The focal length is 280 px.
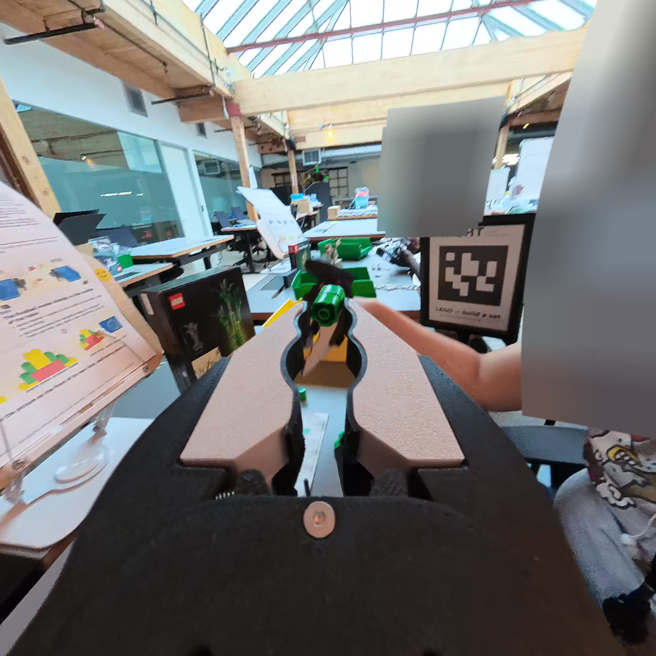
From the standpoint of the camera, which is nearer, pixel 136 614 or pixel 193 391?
pixel 136 614

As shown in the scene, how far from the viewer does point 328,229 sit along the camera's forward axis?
2.457m

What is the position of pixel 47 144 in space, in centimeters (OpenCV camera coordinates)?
(-369.1, -241.9, 361.9)

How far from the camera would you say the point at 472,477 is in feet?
0.198

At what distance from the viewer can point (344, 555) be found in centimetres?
4.6

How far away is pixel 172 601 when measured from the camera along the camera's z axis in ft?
0.135

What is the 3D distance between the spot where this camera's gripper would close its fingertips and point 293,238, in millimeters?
1553

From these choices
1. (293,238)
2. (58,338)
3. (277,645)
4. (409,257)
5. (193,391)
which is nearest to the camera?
(277,645)

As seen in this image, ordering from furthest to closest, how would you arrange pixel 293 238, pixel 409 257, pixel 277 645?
pixel 293 238 → pixel 409 257 → pixel 277 645

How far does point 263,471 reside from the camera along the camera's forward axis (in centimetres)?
6.9

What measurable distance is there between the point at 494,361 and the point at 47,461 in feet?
2.569

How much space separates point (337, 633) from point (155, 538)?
0.033 metres

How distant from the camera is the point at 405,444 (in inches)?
2.63

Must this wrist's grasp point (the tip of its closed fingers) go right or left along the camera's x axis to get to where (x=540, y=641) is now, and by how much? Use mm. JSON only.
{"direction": "right", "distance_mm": 30}

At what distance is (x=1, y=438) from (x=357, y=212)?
430.1cm

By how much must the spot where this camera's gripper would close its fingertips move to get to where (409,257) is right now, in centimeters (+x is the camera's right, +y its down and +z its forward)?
(39.9, -33.0, 119.7)

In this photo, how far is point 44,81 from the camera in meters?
3.529

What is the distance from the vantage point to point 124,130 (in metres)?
4.669

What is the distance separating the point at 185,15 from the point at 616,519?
6853 mm

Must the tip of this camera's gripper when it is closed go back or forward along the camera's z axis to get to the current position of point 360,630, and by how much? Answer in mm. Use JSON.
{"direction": "back", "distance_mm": 114}

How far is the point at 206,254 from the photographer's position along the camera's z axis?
2.901 m

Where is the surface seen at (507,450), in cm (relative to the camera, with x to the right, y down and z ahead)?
(4.3, 2.9, 6.5)

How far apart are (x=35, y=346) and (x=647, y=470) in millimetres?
744

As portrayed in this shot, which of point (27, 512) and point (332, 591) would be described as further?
point (27, 512)

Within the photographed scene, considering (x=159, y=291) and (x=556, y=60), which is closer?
(x=159, y=291)

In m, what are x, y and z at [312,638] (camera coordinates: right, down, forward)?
(-0.002, 0.043, 0.038)

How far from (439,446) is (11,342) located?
1.661ft
